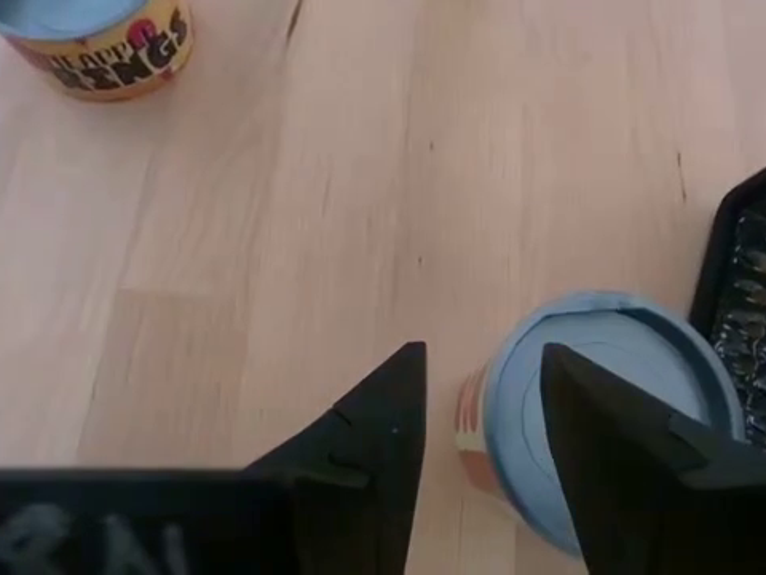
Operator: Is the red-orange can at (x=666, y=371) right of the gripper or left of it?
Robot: Right.
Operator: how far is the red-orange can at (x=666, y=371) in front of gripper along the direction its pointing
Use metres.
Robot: Around 0.007 m.
